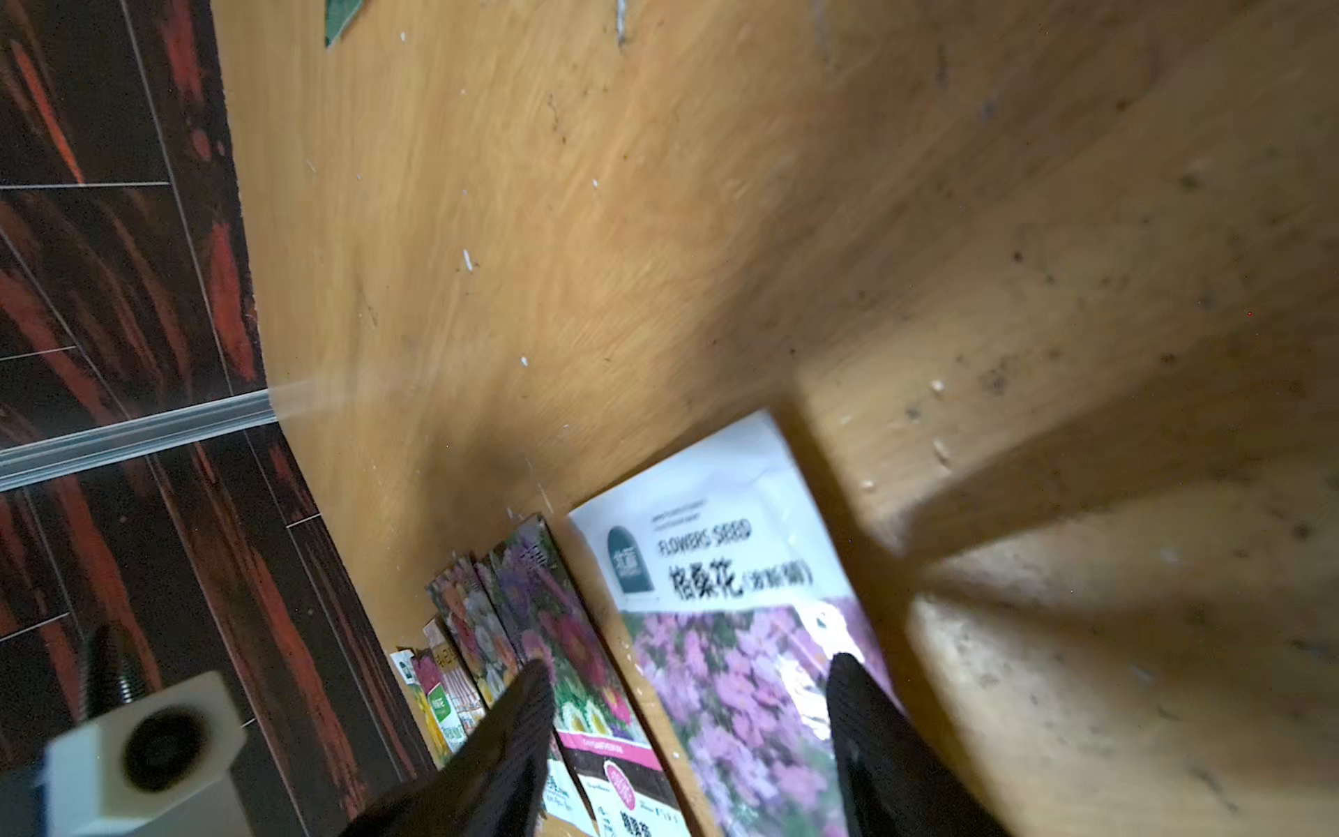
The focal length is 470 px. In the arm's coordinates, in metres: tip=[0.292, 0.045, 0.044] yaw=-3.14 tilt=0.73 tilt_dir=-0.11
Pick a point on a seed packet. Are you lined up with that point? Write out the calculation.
Seed packet: at (708, 542)
Spot straight below the gripper: (776, 582)
Gap right in the picture: about -0.021 m
Gap up in the picture: about 0.001 m
Picture right, in the arm's axes = (cos(yaw), sin(yaw)) = (cos(-3.14), sin(-3.14)) = (-1.000, -0.002)
Picture up, in the arm's axes = (-sin(yaw), cos(yaw)) = (0.002, -1.000)
Move = gap right * picture right + gap up * picture up = -0.021 * (-1.000, -0.002) + 0.001 * (0.002, -1.000) = (0.021, -0.001) m
Target = tip + move = (0.292, 0.045) + (0.021, -0.001) = (0.313, 0.044) m
Length of the move = sqrt(0.021^2 + (-0.001)^2) = 0.021 m
Lined up (within 0.02 m)? 0.021 >= 0.02, so no
